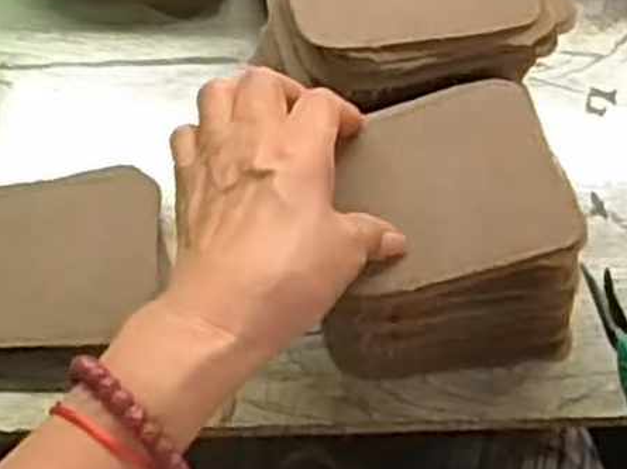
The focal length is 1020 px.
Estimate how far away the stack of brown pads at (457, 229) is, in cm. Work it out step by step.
Endpoints: (457, 86), (457, 371)
True size ≈ 14.0 cm
Size in pixels = 371 − 86 = 285 px
Distance = focal length × true size / size in pixels = 1020 × 14.0 / 285 = 50.1 cm
